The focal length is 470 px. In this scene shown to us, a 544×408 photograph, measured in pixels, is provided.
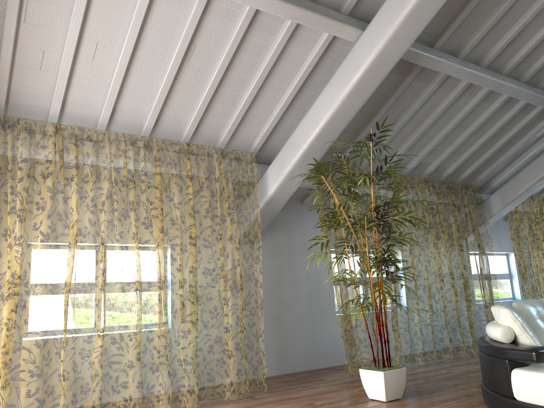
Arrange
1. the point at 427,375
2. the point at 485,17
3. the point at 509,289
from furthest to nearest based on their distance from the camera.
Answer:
the point at 509,289 > the point at 427,375 > the point at 485,17

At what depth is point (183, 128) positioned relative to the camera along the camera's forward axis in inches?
193

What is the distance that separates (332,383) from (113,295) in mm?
7087

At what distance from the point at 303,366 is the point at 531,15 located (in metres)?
4.88

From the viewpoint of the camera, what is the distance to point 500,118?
6508 mm

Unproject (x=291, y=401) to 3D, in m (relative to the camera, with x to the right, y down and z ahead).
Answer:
(0.18, 1.83, 4.36)

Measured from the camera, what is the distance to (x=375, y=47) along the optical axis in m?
4.06

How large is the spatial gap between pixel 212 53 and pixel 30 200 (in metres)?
9.01

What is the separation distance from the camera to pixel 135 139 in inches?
446

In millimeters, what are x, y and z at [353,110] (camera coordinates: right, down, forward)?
(792, -905, 4575)

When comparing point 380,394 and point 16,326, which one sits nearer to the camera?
point 380,394

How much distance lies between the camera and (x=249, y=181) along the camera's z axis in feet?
35.7

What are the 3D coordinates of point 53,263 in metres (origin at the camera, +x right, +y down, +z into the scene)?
(-4.76, 1.30, 10.28)

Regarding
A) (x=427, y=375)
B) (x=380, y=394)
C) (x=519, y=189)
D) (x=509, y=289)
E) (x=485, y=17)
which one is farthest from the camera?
(x=509, y=289)

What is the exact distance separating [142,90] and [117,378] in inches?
311

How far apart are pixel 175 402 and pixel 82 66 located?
731cm

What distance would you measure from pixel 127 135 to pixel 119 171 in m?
0.92

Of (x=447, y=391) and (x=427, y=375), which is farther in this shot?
(x=427, y=375)

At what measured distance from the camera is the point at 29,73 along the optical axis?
3889mm

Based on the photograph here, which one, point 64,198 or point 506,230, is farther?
point 64,198

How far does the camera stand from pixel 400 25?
3.90 metres

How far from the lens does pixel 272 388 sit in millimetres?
5041

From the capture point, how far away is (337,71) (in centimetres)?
447
